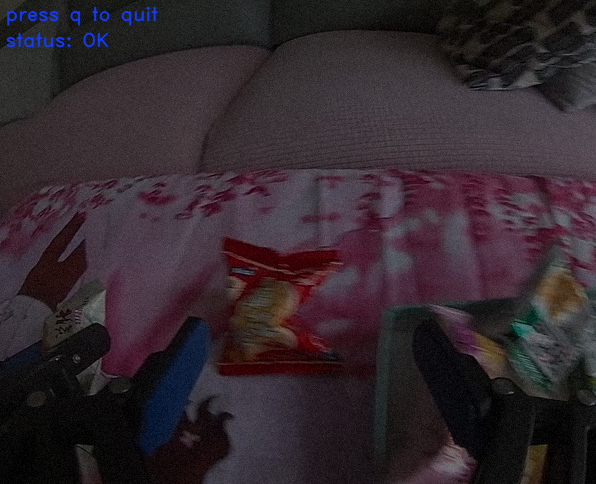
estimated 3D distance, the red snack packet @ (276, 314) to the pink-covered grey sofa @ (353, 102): 0.309 meters.
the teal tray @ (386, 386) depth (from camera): 0.141 meters.
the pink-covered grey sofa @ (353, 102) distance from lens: 0.367 meters.
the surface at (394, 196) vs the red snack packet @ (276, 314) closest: The red snack packet @ (276, 314).
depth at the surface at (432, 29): 0.605 meters.
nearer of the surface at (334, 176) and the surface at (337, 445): The surface at (337, 445).
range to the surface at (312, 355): 0.167 meters.
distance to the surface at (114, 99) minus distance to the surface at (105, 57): -0.191 meters.
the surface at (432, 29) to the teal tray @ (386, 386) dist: 0.806 meters.
